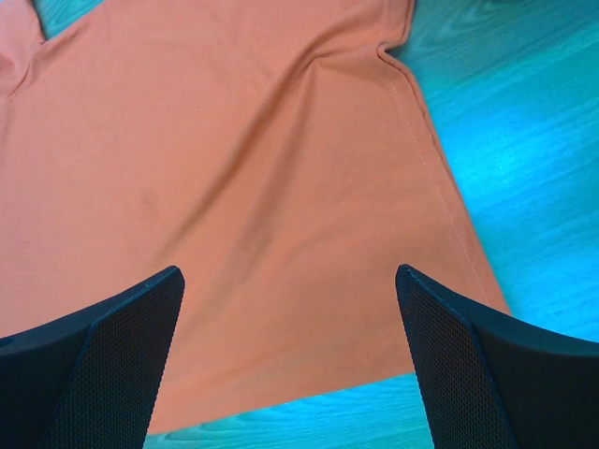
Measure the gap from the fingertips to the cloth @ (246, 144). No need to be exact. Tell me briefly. That's about 20 centimeters.
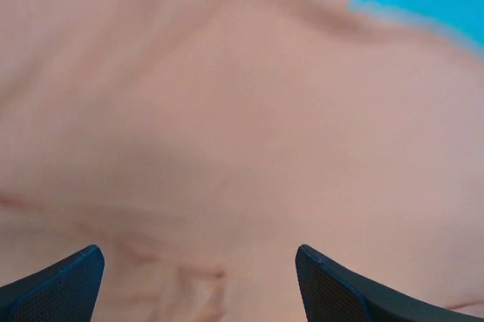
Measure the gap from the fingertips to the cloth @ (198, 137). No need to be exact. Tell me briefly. That's about 8 centimeters.
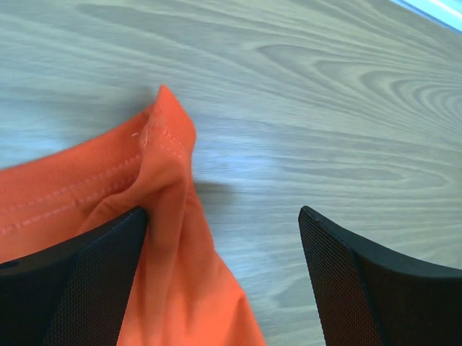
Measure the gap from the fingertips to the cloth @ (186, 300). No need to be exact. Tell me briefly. That's about 6 centimeters.
